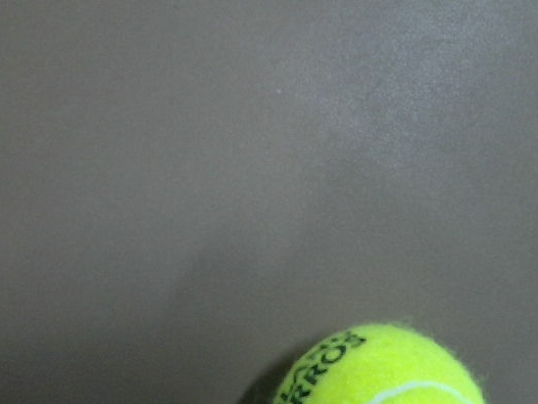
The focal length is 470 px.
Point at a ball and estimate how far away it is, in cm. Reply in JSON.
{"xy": [377, 392], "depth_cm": 12.3}
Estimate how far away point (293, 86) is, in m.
0.18
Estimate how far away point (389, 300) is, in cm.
18.0
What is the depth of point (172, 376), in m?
0.17
